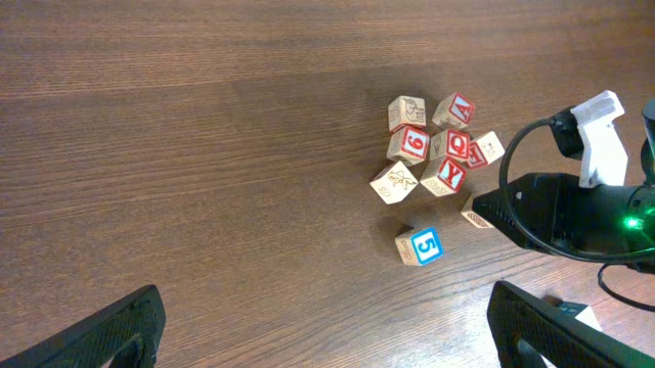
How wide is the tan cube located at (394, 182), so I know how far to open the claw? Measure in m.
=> 0.038 m.
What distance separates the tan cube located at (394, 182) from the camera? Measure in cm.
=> 32.9 cm.
